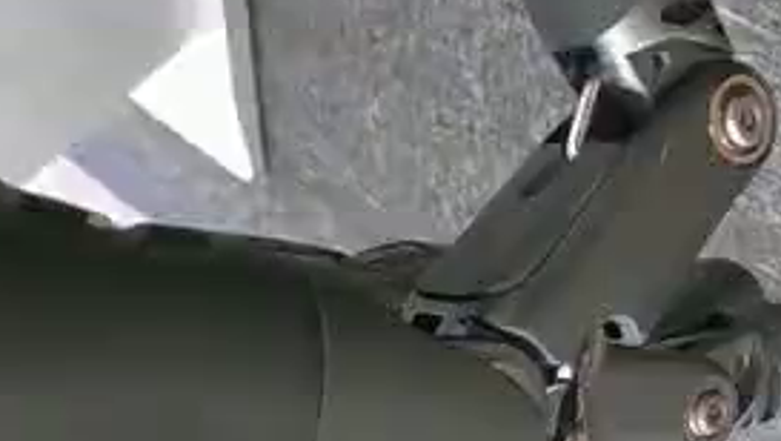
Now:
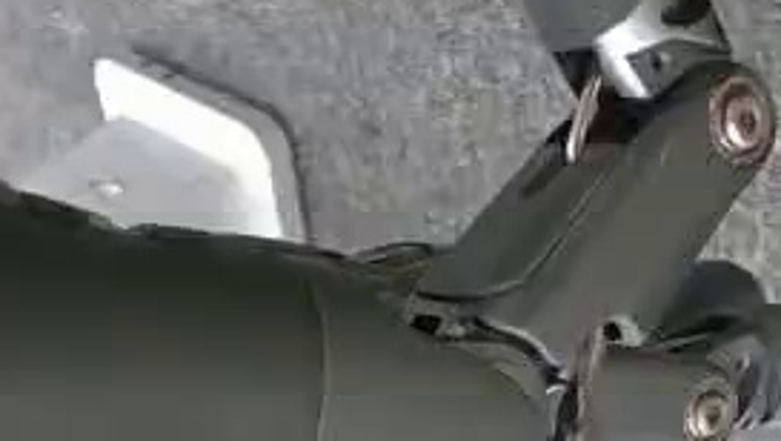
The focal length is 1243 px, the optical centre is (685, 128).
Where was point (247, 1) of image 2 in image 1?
out of view
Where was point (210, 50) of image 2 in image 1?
out of view
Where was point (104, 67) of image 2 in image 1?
out of view
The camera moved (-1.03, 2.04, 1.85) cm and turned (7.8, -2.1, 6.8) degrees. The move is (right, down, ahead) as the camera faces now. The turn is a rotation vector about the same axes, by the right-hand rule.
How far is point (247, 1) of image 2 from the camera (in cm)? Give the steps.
In image 1: out of view, so can't triangulate
Depth by eye ~ 112.6 cm
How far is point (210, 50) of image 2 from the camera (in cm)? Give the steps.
In image 1: out of view, so can't triangulate
Depth by eye ~ 119.9 cm
